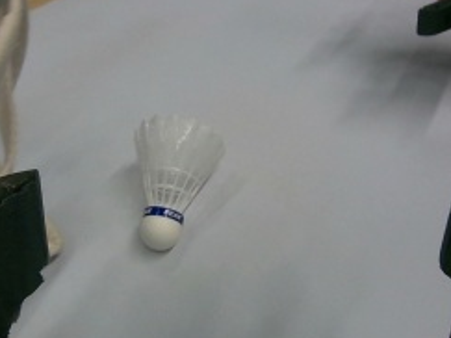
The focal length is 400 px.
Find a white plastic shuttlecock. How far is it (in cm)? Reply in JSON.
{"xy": [180, 145], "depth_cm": 25.6}
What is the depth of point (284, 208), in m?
0.280
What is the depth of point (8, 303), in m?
0.077
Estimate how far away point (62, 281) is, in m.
0.239
